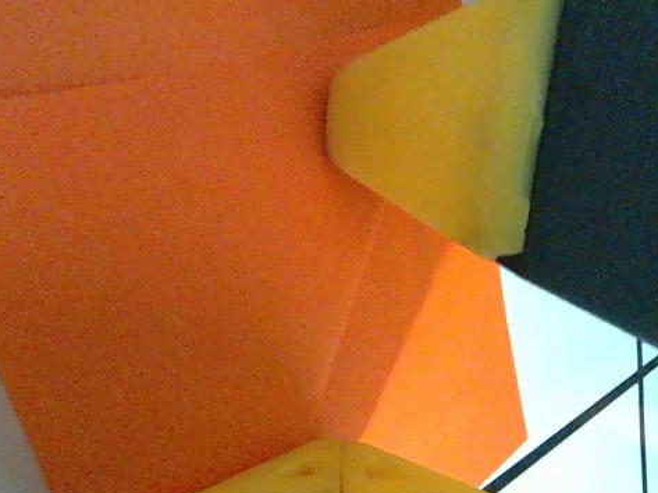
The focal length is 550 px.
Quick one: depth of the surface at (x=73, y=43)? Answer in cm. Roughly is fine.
7
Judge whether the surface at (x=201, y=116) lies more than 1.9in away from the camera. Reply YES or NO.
YES
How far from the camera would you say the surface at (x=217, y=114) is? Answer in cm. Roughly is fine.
8
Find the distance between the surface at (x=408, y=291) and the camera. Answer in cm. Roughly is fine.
11
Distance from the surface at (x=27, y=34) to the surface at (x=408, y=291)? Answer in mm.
74
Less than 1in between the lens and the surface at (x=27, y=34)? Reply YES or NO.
NO
